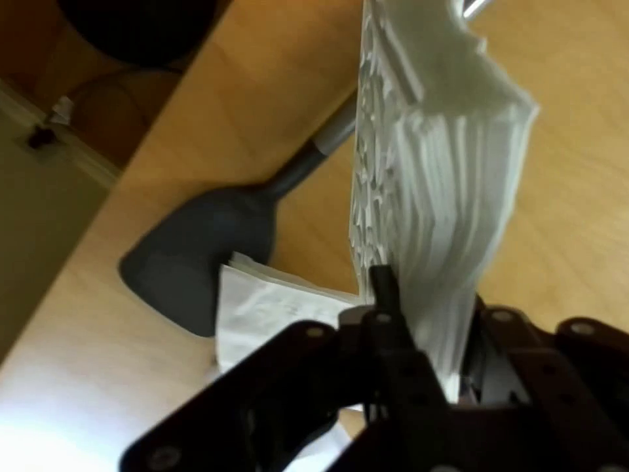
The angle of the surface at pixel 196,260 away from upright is 66°.
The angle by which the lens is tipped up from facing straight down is 29°.
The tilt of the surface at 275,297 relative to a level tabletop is 8°.
